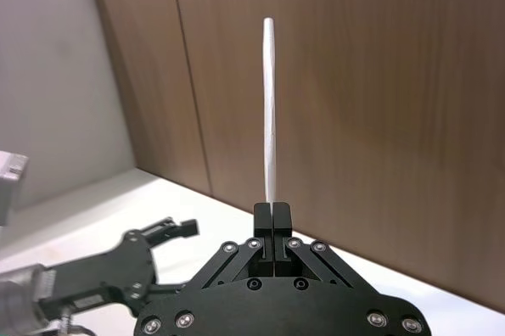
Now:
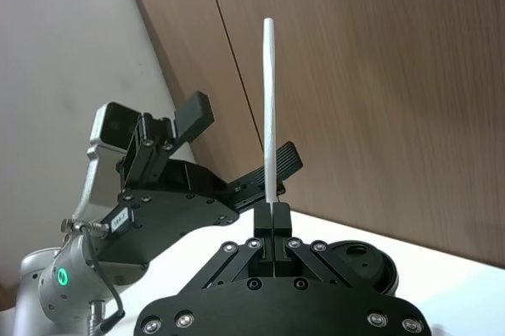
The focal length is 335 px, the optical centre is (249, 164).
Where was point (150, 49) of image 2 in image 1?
[95, 17]
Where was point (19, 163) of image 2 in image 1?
out of view
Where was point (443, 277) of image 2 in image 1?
hidden
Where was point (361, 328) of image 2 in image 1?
on the gripper
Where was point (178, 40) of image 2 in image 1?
[128, 13]
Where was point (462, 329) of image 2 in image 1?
hidden
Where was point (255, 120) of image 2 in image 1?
[198, 109]
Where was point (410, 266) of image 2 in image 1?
hidden
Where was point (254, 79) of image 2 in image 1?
[202, 68]
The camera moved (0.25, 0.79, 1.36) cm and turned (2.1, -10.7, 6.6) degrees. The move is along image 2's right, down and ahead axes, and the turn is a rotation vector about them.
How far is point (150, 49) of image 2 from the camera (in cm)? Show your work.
Same point in image 1: (95, 17)
Lens distortion: small
Without the rotation = (95, 17) rotated by (-2.1, 10.7, -6.6) degrees = (153, 54)
Disparity in y = 54 - 49 = 5 px, too small to triangulate
Depth by eye ≈ 89.8 cm
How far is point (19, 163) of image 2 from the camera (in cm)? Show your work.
Same point in image 1: out of view, so can't triangulate
Depth by eye ≈ 78.0 cm
